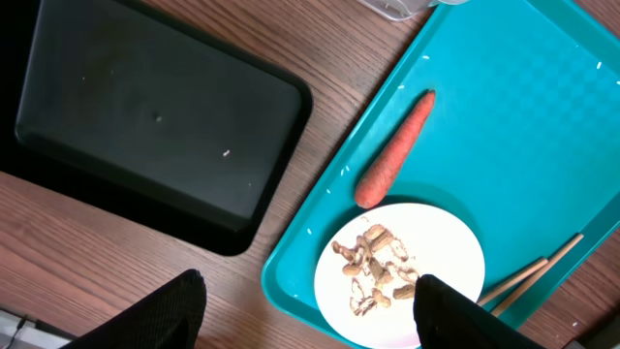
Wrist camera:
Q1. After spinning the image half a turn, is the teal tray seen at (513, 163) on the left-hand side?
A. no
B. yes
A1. B. yes

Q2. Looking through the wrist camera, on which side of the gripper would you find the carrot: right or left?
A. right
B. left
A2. A. right

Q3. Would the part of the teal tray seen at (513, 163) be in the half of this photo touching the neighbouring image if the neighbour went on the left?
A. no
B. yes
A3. A. no

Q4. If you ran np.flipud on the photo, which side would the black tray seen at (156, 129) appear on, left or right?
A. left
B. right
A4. A. left

